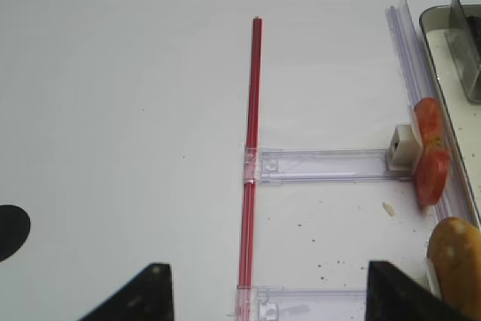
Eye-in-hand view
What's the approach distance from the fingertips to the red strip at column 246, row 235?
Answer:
Around 22.7 cm to go.
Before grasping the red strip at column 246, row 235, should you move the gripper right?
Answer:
no
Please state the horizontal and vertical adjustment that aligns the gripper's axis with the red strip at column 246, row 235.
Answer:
Shift 1.6 cm left and 9.8 cm down.
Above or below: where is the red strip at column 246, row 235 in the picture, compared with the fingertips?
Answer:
In the picture, the red strip at column 246, row 235 is above the fingertips.
